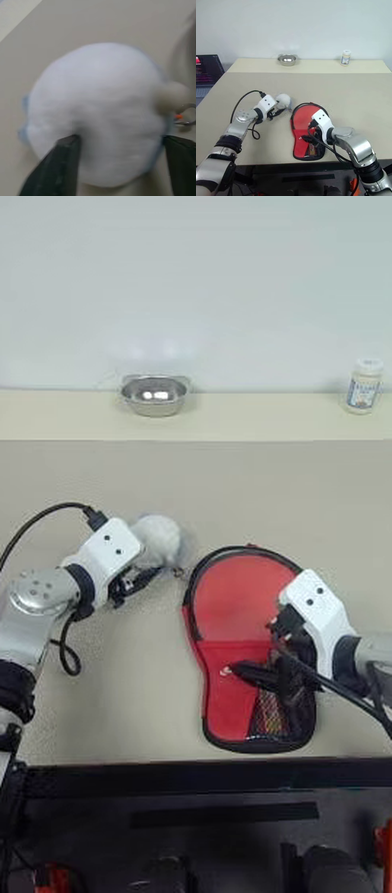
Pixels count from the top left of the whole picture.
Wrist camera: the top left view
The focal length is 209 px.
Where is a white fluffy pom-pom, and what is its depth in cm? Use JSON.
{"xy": [100, 110], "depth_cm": 9.8}
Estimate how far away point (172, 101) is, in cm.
10.2
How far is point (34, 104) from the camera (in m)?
0.12
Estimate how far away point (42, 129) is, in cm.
11.5
